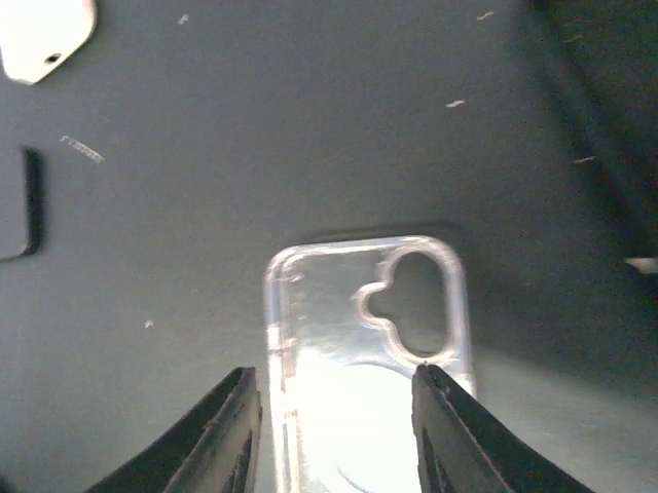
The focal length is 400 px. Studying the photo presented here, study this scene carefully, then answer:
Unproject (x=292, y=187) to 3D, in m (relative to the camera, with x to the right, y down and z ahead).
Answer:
(-0.014, -0.026, 0.173)

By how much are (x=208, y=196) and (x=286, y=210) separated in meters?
0.045

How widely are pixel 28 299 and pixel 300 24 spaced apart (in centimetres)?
23.6

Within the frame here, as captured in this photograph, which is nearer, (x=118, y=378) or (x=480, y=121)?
(x=480, y=121)

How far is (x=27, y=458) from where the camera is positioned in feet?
0.819

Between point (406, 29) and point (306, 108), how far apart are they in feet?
0.163

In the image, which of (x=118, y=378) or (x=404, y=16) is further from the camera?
(x=118, y=378)

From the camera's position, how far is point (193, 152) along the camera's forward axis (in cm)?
19.8

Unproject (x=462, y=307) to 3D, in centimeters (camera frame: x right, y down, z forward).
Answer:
(4.9, 2.1, 14.2)

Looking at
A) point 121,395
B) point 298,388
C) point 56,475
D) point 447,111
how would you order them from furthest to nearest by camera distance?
point 56,475 > point 121,395 > point 298,388 > point 447,111

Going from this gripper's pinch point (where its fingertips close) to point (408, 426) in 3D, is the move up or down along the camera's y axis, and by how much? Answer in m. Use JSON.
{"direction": "down", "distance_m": 0.033}

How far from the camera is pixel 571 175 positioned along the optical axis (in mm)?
129

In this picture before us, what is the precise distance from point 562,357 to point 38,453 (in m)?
0.293

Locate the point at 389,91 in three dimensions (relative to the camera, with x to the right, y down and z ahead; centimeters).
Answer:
(2.5, -6.1, 15.6)

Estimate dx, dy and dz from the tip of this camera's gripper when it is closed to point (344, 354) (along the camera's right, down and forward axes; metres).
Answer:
(0.005, 0.009, 0.065)

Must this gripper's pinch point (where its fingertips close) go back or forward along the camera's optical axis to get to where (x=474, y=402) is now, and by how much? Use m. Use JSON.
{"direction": "back", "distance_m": 0.024}

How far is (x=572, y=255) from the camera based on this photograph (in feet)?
0.420

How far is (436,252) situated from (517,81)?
2.54 inches

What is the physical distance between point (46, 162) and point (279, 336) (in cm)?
19.7

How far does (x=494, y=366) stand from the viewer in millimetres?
137

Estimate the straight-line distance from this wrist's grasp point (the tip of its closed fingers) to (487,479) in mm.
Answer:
47

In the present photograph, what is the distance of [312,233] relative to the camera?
0.169m

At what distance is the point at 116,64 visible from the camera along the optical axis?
8.88 inches

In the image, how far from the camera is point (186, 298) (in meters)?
0.197

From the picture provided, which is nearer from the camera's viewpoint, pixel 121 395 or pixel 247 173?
pixel 247 173

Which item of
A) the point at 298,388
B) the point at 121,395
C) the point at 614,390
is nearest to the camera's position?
the point at 614,390

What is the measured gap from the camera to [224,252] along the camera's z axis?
0.617 ft
